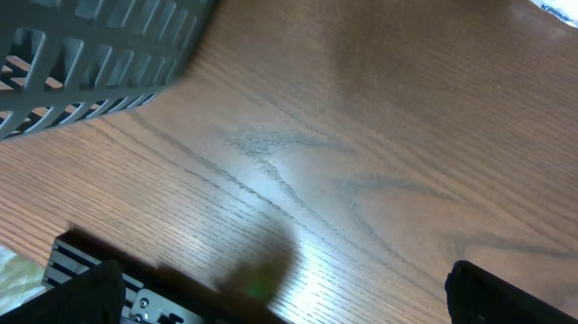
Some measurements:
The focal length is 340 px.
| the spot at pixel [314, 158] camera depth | 31 cm. |
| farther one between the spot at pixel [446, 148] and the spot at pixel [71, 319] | The spot at pixel [446, 148]. |
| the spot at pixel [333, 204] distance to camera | 31 cm. |
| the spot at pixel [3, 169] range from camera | 35 cm. |
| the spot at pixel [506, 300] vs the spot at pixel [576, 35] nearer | The spot at pixel [506, 300]. |
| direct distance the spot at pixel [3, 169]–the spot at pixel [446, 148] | 45 cm. |
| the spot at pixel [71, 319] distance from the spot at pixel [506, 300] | 10 cm. |
